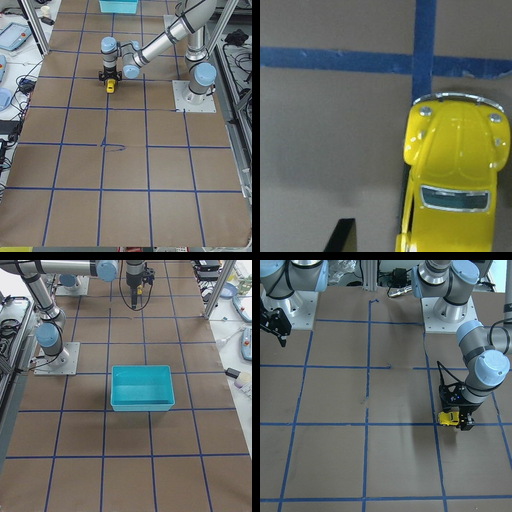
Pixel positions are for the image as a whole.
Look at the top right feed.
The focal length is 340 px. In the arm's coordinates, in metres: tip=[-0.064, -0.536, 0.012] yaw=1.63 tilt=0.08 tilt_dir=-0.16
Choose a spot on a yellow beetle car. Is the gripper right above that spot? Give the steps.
Yellow beetle car: at (454, 174)
Going straight down, the gripper lands at: (442, 230)
Error right in the picture ~ 0.004 m
Error up in the picture ~ 0.036 m
Picture right, in the arm's axes = (cos(yaw), sin(yaw)) = (cos(1.63), sin(1.63)) = (-0.059, 0.998)
Picture up, in the arm's axes = (-sin(yaw), cos(yaw)) = (-0.998, -0.059)
Move = error right * picture right + error up * picture up = 0.004 * (-0.059, 0.998) + 0.036 * (-0.998, -0.059) = (-0.036, 0.002) m
Target = tip + move = (-0.064, -0.536) + (-0.036, 0.002) = (-0.100, -0.534) m
Distance to move = sqrt((-0.036)**2 + 0.002**2) = 0.036 m
Lined up (within 0.02 m)? 0.036 >= 0.02, so no
